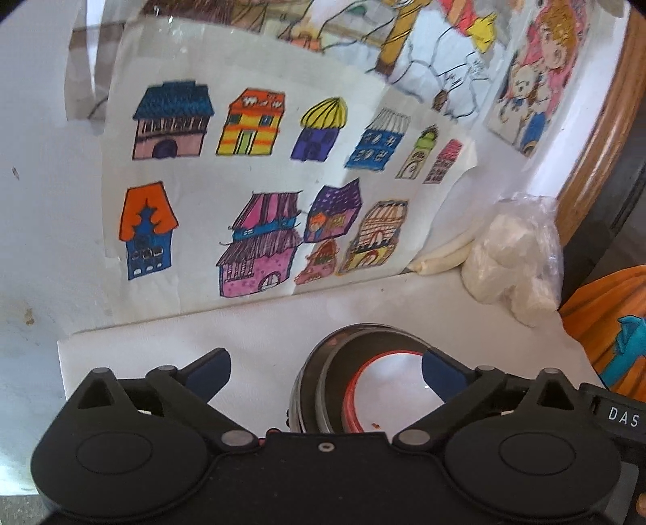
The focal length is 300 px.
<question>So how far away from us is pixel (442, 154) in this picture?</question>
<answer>30.2 centimetres</answer>
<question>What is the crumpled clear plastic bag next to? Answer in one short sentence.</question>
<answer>The plastic bag is next to the paper with the colourful house drawings.</answer>
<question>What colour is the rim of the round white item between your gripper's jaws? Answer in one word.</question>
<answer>Red</answer>
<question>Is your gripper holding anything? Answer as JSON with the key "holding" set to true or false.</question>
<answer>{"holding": false}</answer>
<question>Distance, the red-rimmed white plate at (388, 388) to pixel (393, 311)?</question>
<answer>16.6 centimetres</answer>
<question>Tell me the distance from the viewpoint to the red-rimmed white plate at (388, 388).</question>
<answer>19.9 centimetres</answer>
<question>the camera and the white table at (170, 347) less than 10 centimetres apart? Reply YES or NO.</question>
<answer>NO</answer>
